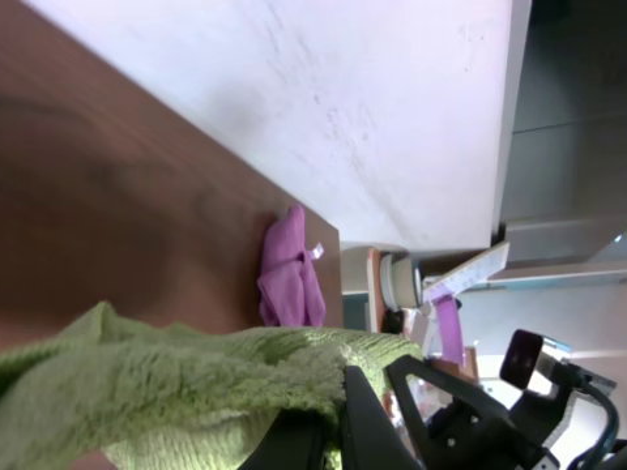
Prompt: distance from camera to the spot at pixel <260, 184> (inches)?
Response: 25.7

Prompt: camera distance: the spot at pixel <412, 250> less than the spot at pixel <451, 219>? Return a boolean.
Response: false

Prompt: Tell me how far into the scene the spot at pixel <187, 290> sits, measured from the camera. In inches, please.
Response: 18.0

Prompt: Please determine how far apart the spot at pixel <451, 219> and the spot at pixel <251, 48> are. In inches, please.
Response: 30.9

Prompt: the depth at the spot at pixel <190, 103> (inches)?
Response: 19.5

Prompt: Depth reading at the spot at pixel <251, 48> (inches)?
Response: 16.7

